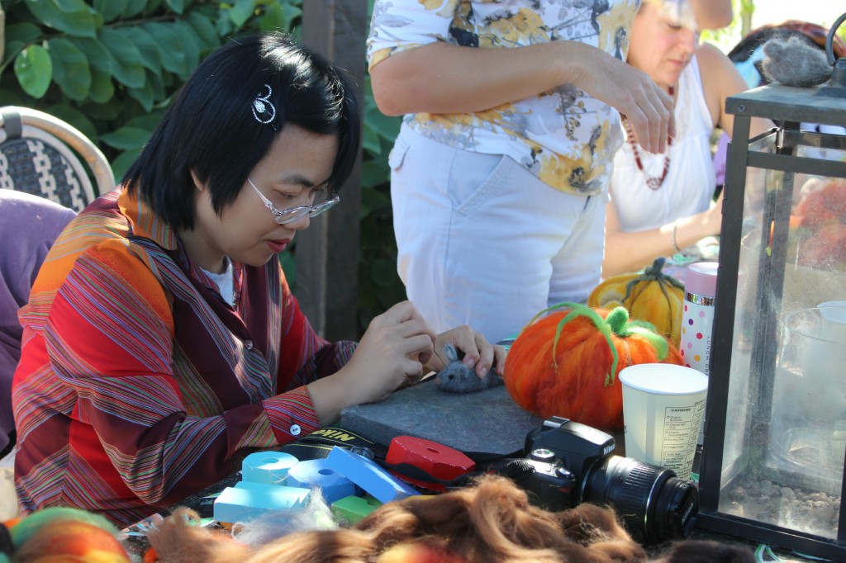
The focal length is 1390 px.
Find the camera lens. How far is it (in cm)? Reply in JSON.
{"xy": [644, 498], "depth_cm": 113.6}
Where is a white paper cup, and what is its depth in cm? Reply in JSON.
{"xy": [663, 414], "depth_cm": 124.2}
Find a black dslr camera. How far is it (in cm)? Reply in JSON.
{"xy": [603, 481], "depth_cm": 115.3}
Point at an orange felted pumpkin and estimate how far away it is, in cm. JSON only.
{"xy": [580, 361], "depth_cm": 132.8}
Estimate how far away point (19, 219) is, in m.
1.75
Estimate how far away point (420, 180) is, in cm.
179.0
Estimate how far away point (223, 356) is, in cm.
147.6
